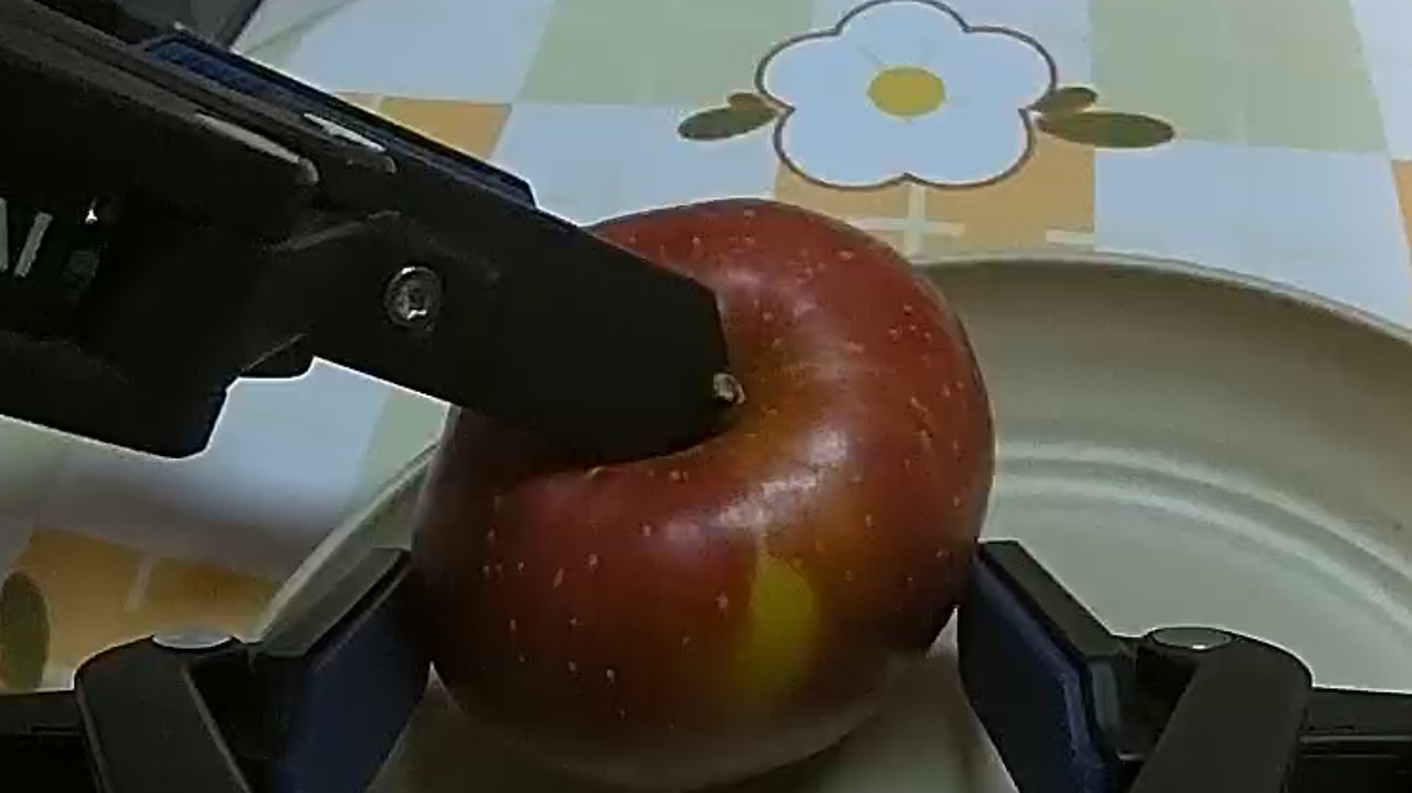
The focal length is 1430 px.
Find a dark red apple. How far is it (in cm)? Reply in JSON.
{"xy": [680, 620], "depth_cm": 11.7}
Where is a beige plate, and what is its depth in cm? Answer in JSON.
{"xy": [1251, 457], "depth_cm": 18.0}
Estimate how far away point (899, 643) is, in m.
0.13
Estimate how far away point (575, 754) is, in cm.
12.3
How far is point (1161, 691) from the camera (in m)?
0.10
